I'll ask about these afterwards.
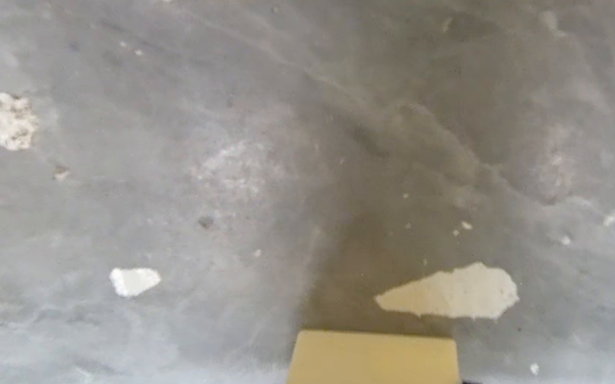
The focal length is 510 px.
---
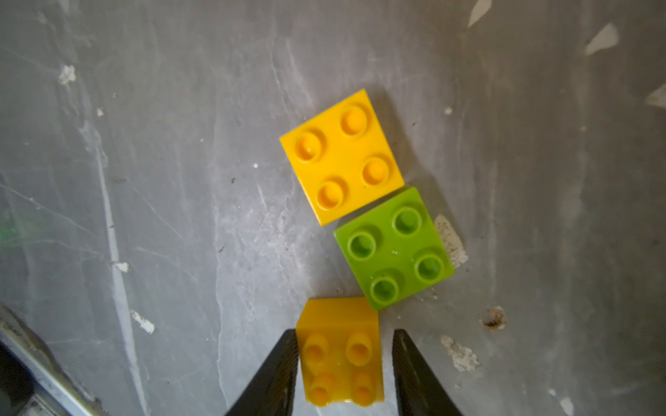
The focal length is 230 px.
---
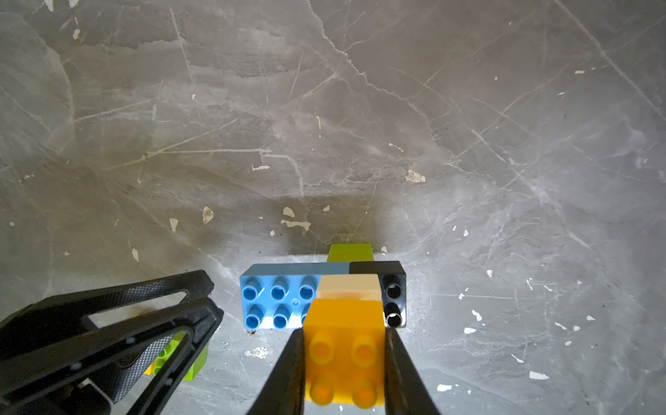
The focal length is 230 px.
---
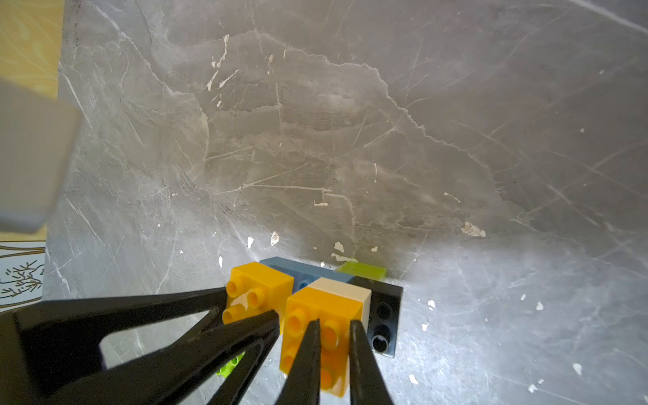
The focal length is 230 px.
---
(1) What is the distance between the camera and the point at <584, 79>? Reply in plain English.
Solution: Looks like 13.3 cm.
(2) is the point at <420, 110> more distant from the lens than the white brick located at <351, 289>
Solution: yes
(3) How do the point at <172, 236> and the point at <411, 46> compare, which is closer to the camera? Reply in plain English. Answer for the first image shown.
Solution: Should be the point at <411, 46>.
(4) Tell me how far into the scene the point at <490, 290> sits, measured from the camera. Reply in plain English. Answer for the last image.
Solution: 14.5 cm from the camera.
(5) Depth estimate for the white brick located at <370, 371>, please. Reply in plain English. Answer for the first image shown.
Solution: It's 9.6 cm away.
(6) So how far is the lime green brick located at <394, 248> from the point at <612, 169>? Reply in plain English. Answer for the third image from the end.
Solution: Just about 8.7 cm.
